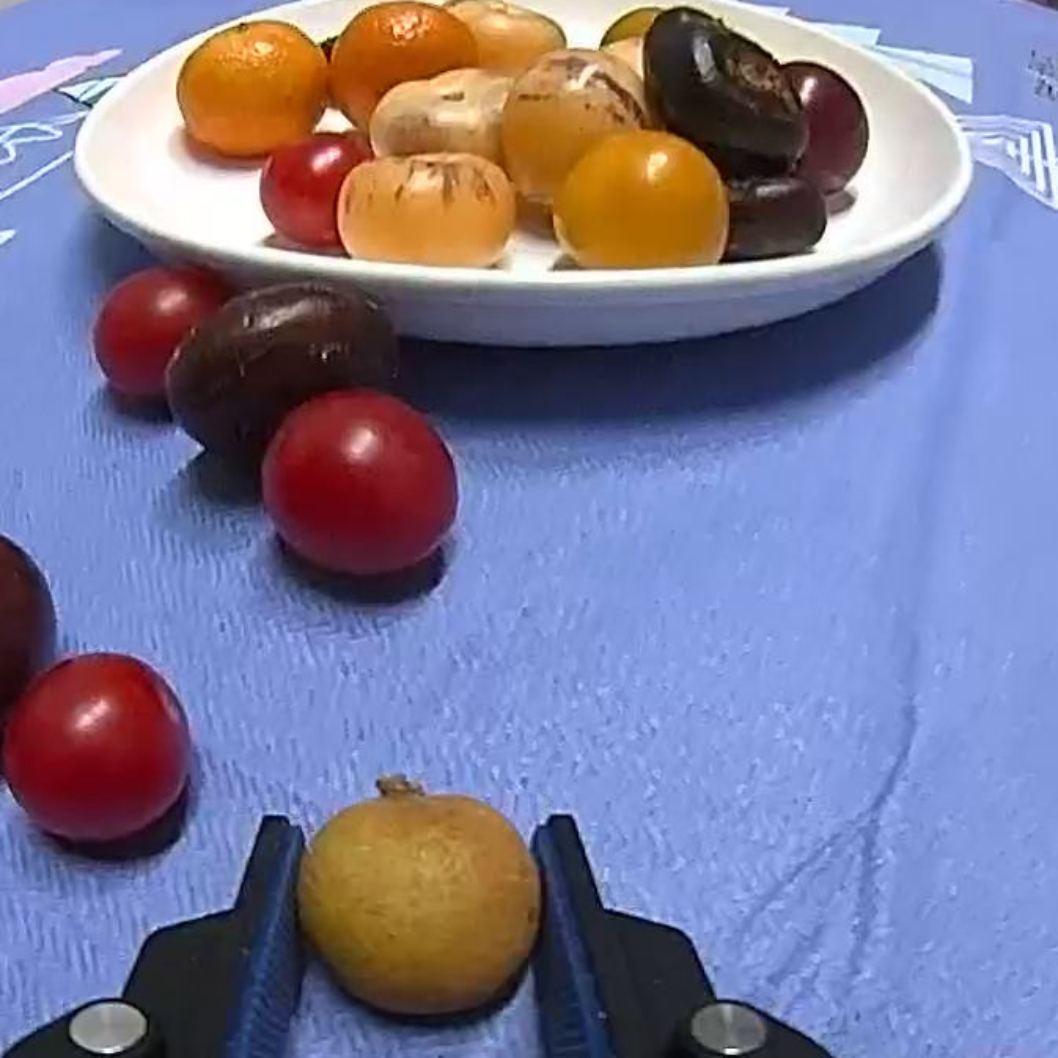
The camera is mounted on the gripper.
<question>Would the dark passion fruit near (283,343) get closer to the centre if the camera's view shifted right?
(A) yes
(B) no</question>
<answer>(B)</answer>
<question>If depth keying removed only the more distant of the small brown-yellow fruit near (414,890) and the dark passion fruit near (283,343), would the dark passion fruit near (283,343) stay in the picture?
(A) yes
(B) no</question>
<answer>(B)</answer>
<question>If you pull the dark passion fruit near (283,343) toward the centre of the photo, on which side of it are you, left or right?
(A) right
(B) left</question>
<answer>(A)</answer>
